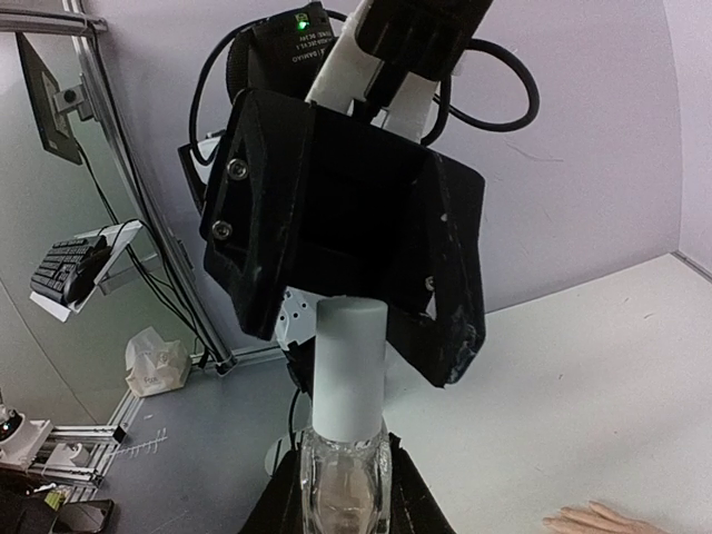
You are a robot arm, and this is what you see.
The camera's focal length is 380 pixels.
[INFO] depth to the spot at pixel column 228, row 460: 55.4 centimetres
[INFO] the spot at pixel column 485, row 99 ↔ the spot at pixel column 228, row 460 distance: 73.1 centimetres
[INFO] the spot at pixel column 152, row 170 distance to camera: 62.7 centimetres
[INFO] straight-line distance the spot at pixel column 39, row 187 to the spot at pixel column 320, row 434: 96.4 centimetres
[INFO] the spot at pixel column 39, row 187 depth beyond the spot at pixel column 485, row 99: 11.3 centimetres
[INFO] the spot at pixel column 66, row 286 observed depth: 46.6 centimetres
